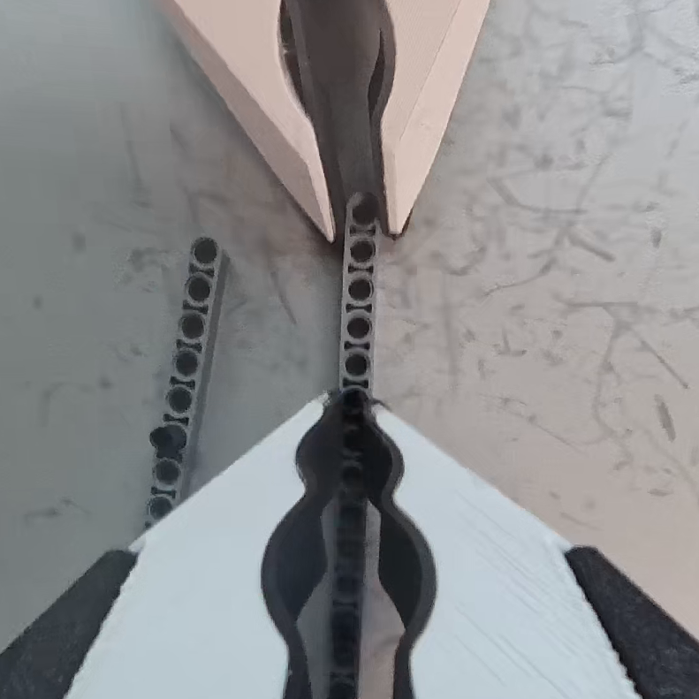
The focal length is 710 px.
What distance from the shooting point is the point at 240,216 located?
0.168 meters

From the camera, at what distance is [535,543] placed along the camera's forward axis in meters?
0.093

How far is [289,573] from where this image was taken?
0.096 metres

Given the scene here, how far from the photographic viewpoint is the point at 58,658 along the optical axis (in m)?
0.074

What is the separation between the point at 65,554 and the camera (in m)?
0.159

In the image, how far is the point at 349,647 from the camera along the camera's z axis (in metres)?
0.152

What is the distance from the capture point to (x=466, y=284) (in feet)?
0.541

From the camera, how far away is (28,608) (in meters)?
0.157
